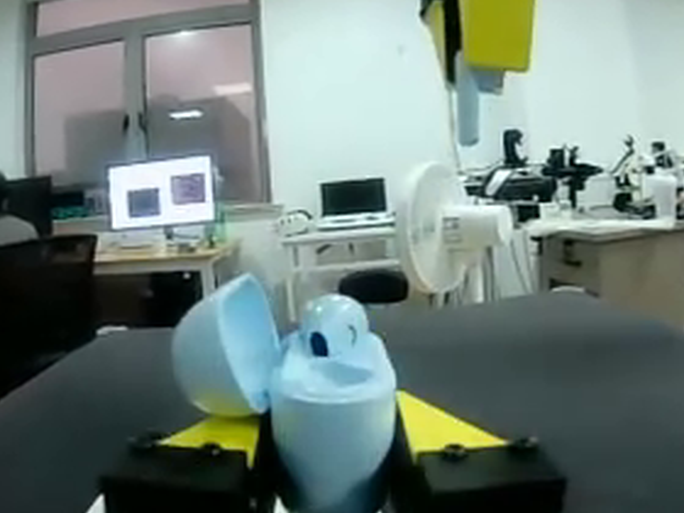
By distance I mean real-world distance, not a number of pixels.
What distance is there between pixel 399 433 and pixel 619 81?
306.8cm

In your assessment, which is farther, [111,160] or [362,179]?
[111,160]

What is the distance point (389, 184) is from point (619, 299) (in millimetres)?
1558

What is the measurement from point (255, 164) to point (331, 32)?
85.7 cm

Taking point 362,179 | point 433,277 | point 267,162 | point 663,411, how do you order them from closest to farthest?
point 663,411 < point 433,277 < point 362,179 < point 267,162

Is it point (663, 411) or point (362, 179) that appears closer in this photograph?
point (663, 411)

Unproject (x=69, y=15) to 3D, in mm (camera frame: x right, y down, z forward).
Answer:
(-1770, -1518, 2718)

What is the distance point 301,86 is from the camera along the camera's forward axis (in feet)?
8.80

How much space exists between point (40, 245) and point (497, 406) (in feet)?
5.10

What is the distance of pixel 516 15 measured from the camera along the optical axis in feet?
0.43

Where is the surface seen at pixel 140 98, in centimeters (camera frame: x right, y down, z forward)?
(-120.2, -92.0, 278.9)

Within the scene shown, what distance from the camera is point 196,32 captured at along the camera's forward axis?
276.3 centimetres

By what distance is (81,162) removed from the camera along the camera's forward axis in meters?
2.83

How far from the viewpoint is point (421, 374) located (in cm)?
45.7

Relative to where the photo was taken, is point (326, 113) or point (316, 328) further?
point (326, 113)

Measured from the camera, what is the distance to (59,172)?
2.83 m

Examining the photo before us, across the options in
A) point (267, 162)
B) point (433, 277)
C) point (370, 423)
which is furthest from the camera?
point (267, 162)

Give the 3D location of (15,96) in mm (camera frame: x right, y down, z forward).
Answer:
(-2089, -974, 2688)

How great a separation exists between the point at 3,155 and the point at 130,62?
100.5 cm

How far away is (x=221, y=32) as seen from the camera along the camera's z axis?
2762 millimetres

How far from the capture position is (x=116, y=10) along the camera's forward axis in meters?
2.72

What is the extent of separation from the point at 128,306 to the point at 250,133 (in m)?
1.21

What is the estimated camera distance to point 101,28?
107.57 inches
